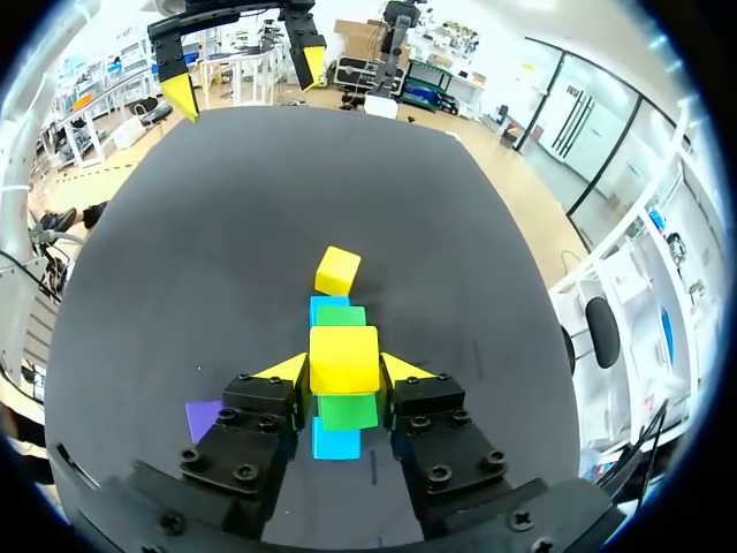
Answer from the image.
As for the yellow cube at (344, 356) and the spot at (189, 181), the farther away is the spot at (189, 181).
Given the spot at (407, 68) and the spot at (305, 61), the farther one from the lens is the spot at (407, 68).
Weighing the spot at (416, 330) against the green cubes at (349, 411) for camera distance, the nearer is the green cubes at (349, 411).
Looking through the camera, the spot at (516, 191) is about 205.5 cm away.
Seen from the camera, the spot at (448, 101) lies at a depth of 305.2 cm.
